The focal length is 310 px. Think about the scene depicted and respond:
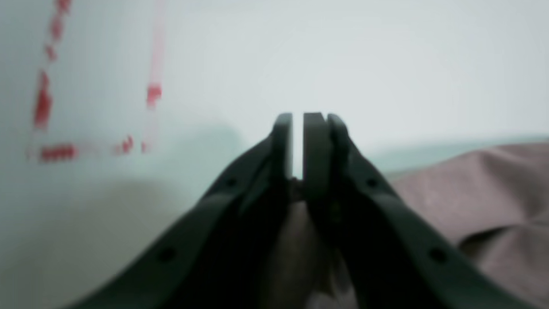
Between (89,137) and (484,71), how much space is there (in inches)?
9.27

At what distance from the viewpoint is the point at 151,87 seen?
20.4 centimetres

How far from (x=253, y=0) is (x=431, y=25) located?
4.70 inches

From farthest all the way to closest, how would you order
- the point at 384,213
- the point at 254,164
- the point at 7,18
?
the point at 7,18, the point at 254,164, the point at 384,213

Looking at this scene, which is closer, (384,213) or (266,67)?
(384,213)

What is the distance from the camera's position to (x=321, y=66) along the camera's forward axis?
18.8 centimetres

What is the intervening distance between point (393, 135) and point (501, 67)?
0.078 meters

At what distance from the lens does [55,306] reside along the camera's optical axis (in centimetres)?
16.3

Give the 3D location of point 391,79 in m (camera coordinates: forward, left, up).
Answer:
(0.177, -0.069, 0.044)

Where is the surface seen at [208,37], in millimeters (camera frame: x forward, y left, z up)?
(211, 43, 78)

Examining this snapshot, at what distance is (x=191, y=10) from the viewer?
22.2cm

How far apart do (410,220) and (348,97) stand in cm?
11.9

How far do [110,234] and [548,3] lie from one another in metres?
0.293

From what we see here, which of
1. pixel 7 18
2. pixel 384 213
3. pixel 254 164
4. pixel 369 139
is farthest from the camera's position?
pixel 7 18

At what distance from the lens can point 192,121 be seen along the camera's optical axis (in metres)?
0.190

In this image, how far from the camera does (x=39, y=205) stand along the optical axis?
18.6cm

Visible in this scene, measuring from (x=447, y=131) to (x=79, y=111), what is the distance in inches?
8.60

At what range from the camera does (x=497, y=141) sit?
0.153 metres

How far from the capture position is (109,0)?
23.8cm

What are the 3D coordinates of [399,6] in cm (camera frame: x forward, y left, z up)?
(19.5, -8.2, 9.6)

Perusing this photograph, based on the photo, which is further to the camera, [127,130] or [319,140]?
[127,130]

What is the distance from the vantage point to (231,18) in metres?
0.214

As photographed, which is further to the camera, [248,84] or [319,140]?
[248,84]
